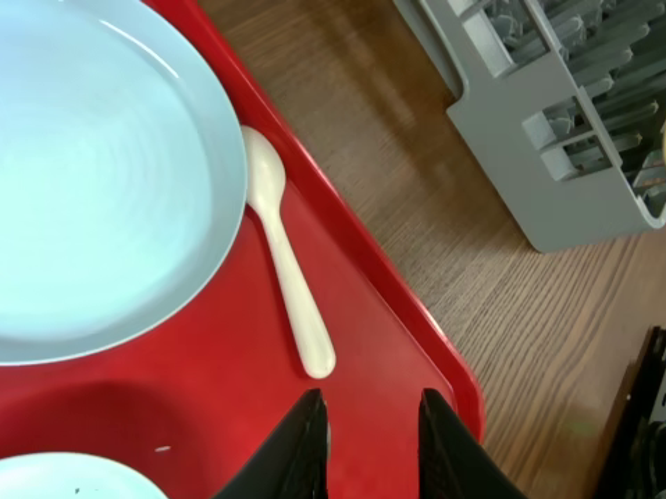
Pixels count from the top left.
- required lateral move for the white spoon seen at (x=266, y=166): left
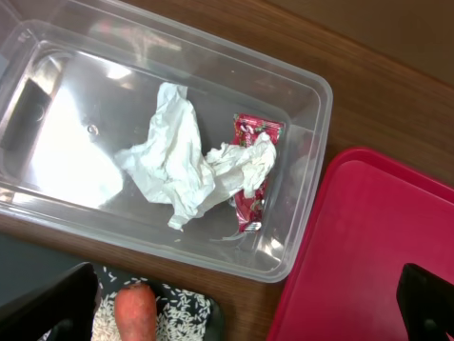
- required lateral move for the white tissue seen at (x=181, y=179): left
